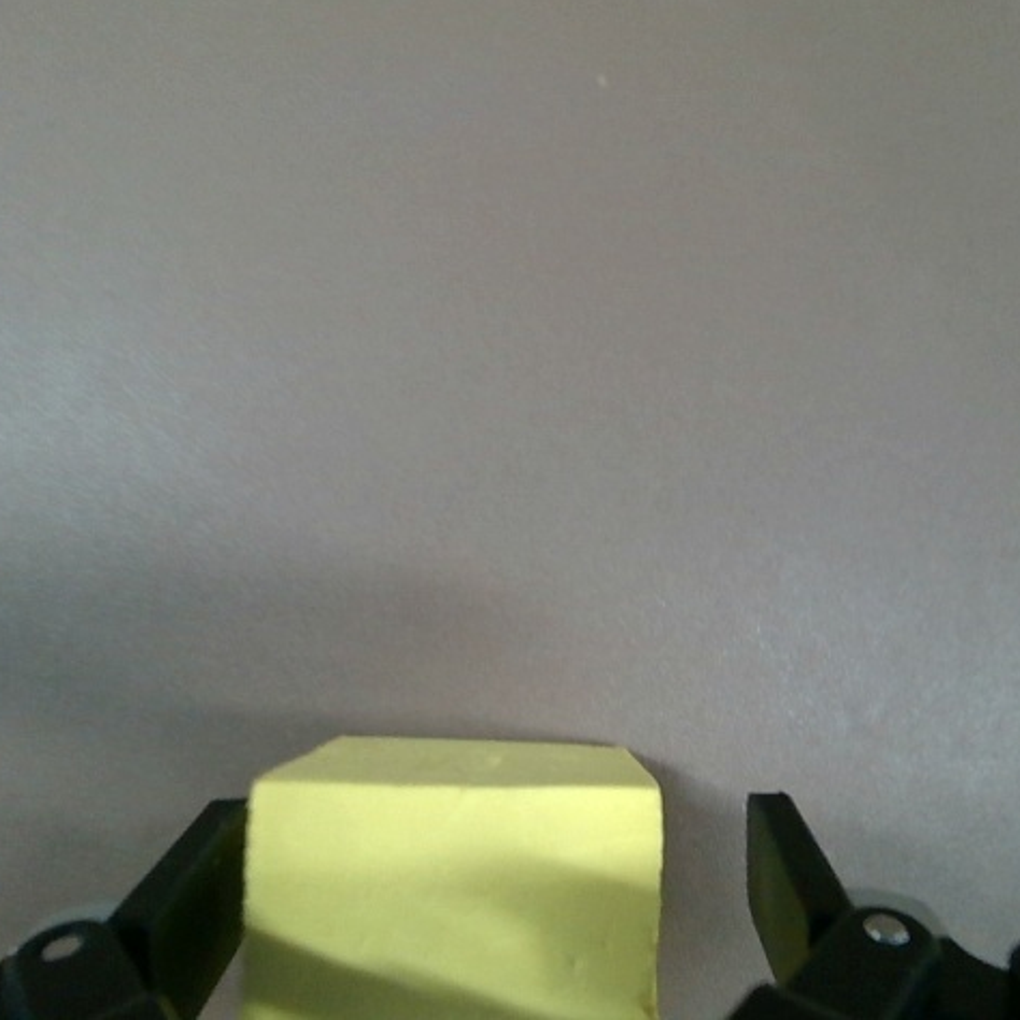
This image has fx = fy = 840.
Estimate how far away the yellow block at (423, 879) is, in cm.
12.9
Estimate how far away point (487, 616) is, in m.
0.189
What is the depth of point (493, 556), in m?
0.191
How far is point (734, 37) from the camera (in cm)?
21.5
